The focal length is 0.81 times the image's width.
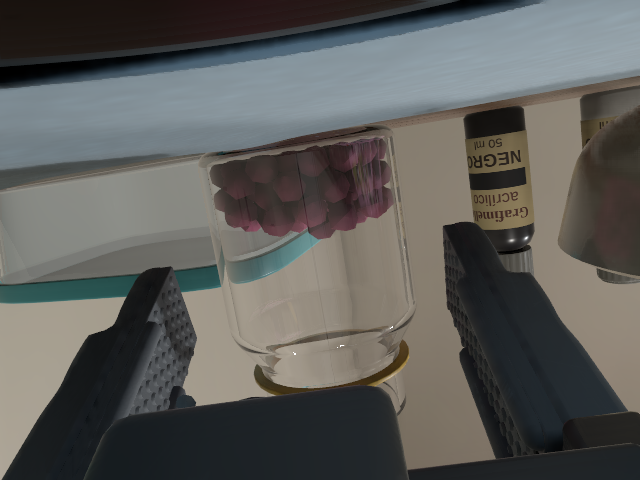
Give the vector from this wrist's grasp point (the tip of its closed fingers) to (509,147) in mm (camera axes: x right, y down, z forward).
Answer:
(91, -57, 87)

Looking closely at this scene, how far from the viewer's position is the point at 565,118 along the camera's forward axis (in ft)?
4.38

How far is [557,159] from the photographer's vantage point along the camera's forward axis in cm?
136.0

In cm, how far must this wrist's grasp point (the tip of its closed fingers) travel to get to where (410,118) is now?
6.1

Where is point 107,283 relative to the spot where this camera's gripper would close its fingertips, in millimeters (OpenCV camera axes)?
(-83, 4, 52)

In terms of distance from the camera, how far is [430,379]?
5.167ft

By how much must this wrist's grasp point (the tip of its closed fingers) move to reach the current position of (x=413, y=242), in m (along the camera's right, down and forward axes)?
(0.271, -0.006, 1.342)

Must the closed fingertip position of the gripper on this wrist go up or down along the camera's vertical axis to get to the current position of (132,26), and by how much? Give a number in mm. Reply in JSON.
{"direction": "up", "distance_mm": 52}

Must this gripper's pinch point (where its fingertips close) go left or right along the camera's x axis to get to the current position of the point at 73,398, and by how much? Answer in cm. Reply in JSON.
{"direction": "left", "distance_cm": 4.9}

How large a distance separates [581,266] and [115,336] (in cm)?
148.2

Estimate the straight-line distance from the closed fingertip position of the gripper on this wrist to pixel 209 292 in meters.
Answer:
0.56

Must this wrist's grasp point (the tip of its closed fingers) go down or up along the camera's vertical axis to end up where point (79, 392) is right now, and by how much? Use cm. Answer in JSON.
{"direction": "down", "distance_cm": 1.8}

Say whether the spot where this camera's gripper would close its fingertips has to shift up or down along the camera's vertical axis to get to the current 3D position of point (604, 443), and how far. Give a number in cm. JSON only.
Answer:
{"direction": "down", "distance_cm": 1.7}

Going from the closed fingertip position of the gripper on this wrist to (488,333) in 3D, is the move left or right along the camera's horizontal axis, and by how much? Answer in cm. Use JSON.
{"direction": "right", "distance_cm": 3.6}

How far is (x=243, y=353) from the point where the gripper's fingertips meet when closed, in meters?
0.64

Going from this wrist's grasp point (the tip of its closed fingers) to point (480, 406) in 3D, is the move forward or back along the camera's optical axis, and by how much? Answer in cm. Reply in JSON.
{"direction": "back", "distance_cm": 3.8}

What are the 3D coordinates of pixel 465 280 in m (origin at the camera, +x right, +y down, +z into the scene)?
(0.034, 0.010, 0.123)

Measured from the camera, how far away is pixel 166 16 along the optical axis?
0.297 ft

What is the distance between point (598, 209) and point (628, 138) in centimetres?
1.6
